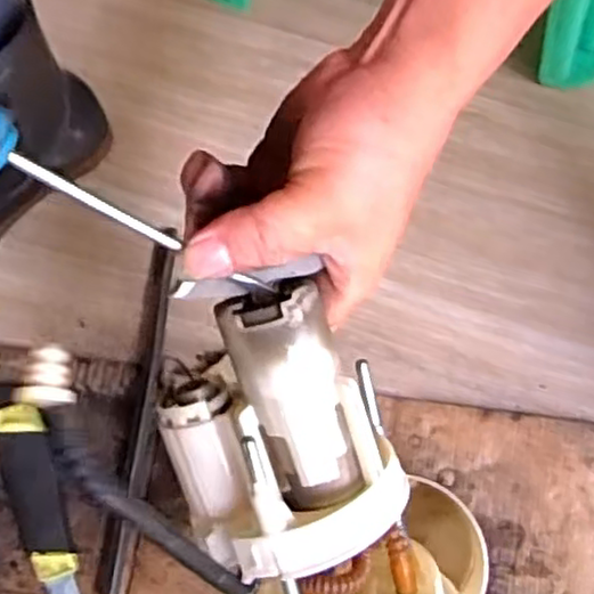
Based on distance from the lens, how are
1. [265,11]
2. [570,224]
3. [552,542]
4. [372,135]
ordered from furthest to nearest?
[265,11] > [570,224] > [552,542] > [372,135]

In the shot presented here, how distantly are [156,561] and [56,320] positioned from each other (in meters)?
0.195

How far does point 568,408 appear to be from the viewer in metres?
0.545

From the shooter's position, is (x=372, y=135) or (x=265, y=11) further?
(x=265, y=11)

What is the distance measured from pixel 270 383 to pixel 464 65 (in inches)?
5.58

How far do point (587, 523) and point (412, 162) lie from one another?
0.364 meters

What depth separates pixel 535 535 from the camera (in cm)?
53.3

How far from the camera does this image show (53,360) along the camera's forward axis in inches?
9.96

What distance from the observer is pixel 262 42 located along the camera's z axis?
0.668 m

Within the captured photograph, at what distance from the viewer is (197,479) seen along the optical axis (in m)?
0.328

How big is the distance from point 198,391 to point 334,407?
0.058 m

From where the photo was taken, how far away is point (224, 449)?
13.01 inches

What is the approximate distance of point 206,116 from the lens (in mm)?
653

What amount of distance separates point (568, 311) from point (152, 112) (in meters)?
0.368

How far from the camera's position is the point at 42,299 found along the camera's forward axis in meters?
0.619

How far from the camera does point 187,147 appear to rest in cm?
64.7

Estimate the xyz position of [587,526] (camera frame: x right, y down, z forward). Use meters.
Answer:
(0.213, 0.169, 0.526)

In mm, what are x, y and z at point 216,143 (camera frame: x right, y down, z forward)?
(-62, -123, 646)

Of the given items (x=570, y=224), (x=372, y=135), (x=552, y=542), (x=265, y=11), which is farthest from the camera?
(x=265, y=11)

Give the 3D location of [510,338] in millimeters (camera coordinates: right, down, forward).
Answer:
(165, 32, 575)

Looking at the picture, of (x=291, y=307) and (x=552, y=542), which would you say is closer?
(x=291, y=307)

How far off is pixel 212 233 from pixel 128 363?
0.346 m
